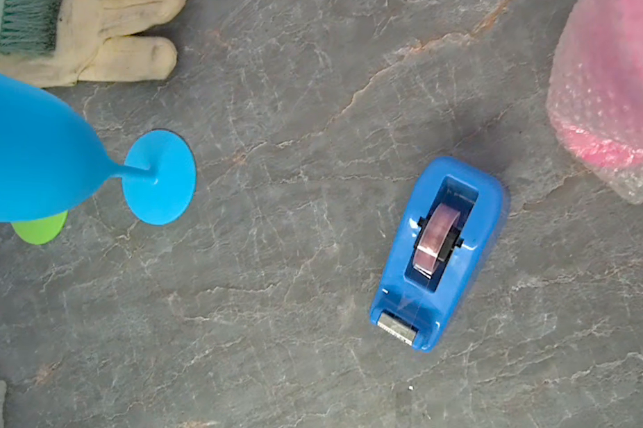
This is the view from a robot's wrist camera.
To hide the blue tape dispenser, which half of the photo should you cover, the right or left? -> right
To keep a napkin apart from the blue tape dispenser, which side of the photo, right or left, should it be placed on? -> left
